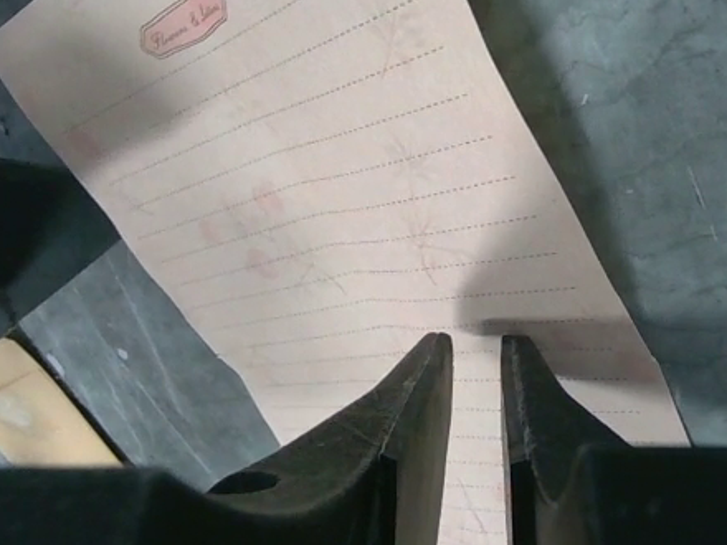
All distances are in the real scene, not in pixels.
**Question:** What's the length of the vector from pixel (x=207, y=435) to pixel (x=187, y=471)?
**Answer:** 50 millimeters

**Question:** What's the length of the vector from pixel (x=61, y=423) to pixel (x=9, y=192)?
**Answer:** 221 millimeters

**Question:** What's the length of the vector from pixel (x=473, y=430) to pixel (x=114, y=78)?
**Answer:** 121 millimeters

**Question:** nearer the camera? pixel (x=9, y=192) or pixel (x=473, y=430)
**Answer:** Pixel (x=473, y=430)

